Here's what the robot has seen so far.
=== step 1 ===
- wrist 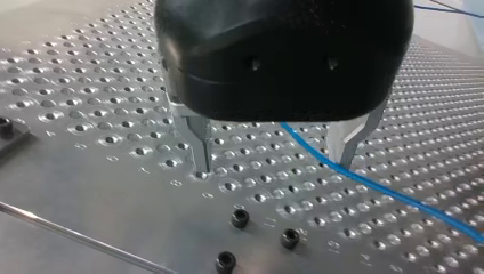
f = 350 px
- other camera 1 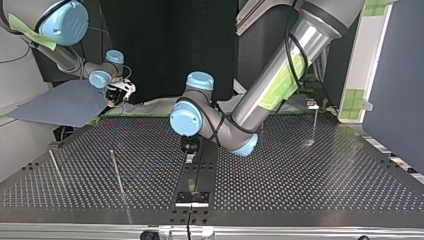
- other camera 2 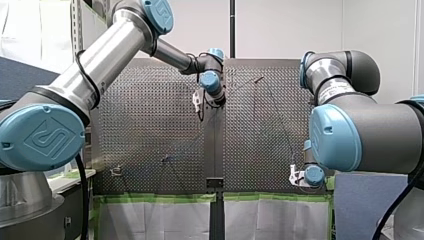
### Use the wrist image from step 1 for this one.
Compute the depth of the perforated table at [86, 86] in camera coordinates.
25.4 centimetres.

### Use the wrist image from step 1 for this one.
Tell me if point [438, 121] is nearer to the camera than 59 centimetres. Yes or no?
Yes.

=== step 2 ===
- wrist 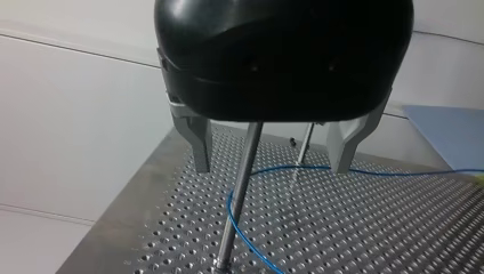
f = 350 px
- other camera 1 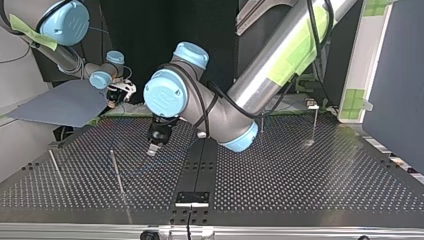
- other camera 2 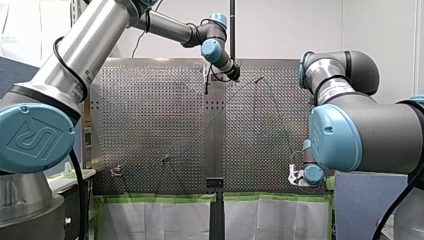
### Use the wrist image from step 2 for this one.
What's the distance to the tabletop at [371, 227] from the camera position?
46.5 centimetres.

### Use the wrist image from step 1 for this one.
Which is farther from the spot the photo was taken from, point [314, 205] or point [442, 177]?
Point [442, 177].

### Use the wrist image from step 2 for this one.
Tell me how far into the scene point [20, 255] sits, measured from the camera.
119.7 centimetres.

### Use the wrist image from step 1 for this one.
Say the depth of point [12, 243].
14.9 centimetres.

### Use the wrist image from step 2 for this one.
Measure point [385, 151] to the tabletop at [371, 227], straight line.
88.4 centimetres.

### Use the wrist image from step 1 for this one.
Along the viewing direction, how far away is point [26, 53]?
26.4 centimetres.

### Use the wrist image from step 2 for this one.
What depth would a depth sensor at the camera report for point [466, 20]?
128.3 centimetres.

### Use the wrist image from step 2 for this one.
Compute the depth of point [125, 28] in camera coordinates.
111.9 centimetres.

